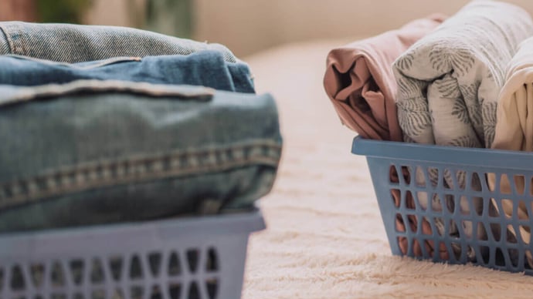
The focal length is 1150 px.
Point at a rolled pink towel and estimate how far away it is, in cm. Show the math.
Pixel: (371, 79)
Opposite edges: (347, 126), (430, 15)
Size in pixels = √((430 − 347)² + (126 − 15)²) = 139 px
True size ≈ 12.0 cm
Distance = focal length × true size ÷ size in pixels = 1150 × 12.0 ÷ 139 = 99.3 cm
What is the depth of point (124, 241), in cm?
76.2
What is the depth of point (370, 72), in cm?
98.6
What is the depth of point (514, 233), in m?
0.969
